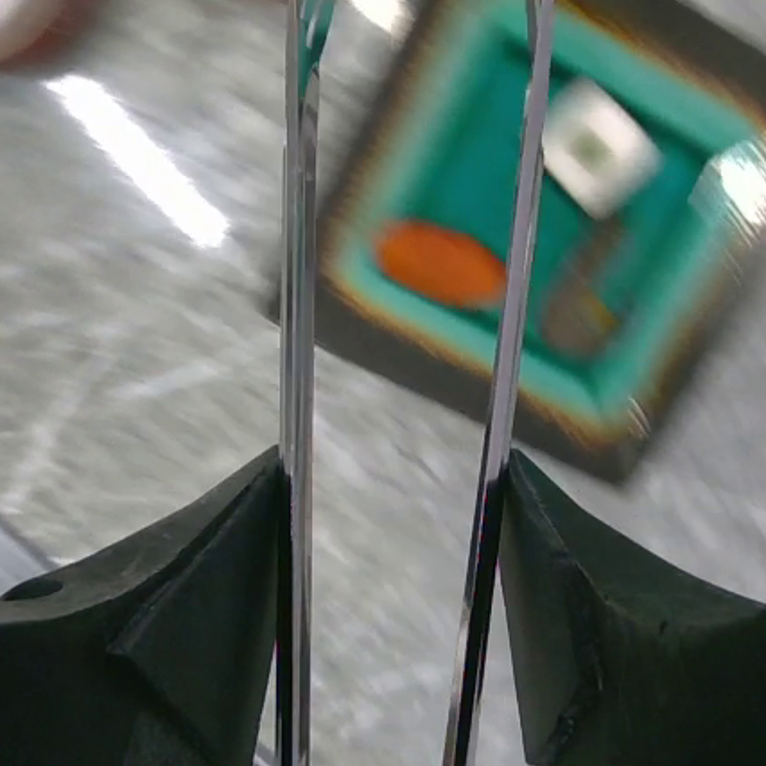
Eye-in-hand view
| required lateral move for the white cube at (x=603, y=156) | right |
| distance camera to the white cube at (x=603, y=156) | 30.4 cm |
